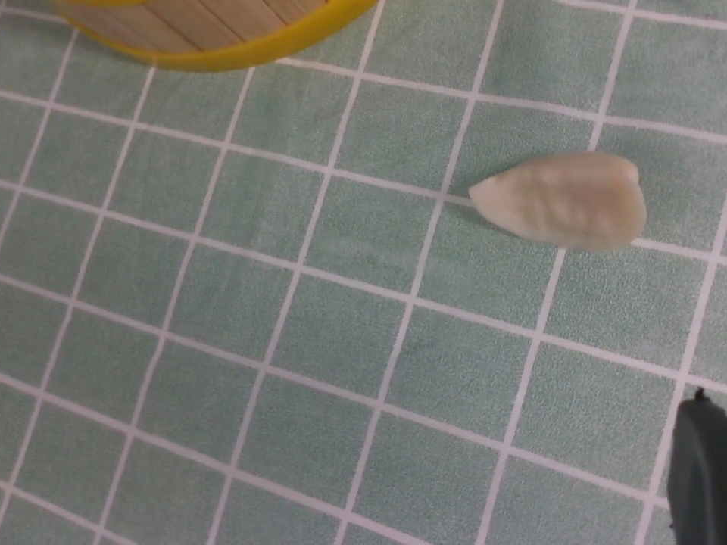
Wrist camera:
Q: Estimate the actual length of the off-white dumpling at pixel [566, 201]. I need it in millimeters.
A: Approximately 58 millimeters.
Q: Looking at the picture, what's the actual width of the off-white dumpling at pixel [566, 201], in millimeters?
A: Looks like 32 millimeters.
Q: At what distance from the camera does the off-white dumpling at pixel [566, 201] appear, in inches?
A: Somewhere near 8.8 inches.
